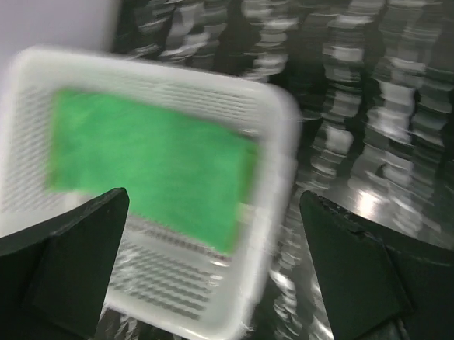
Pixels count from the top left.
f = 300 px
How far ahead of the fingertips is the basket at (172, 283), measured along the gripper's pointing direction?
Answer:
4.0 cm
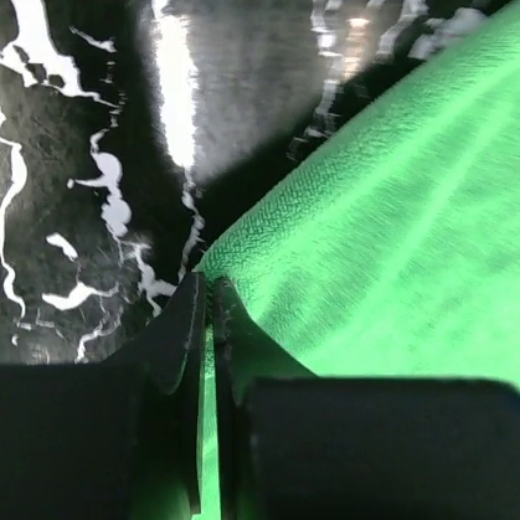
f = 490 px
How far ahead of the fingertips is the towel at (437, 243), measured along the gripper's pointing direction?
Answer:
3.3 cm
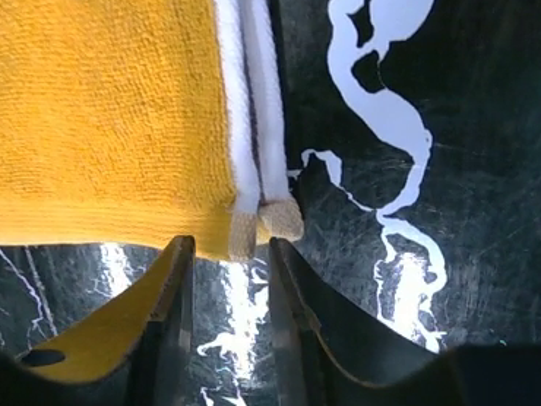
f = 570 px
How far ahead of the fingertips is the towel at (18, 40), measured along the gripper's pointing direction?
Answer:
4.1 cm
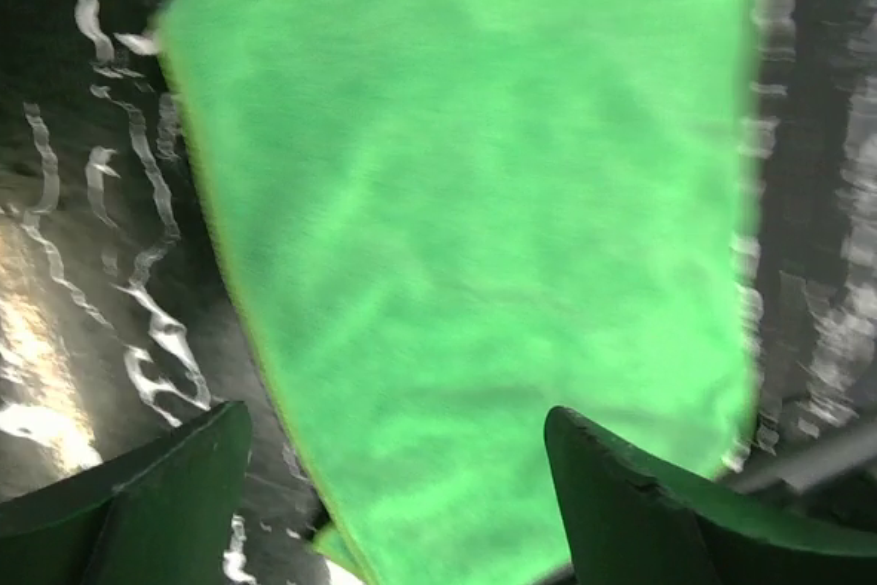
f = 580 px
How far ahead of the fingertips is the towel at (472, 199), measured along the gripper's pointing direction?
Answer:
14.7 cm
